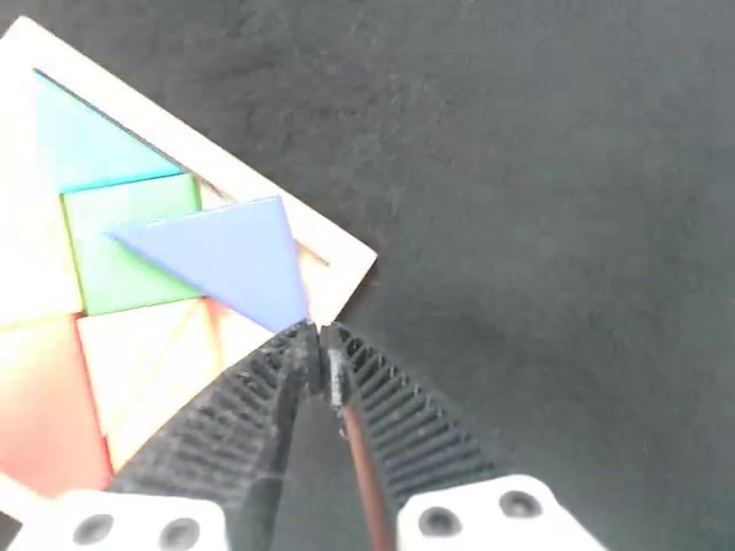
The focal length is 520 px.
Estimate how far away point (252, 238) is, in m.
0.154
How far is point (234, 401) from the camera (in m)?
0.099
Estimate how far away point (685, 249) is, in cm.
17.2
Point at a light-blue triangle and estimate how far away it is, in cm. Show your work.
Position in the image: (85, 152)
Edges: (63, 192), (111, 120)
Apparent size = √((111 − 63)² + (192 − 120)²) = 87 px
Real size ≈ 2.5 cm
Distance from the camera = focal length × real size / apparent size = 520 × 2.5 / 87 = 14.9 cm
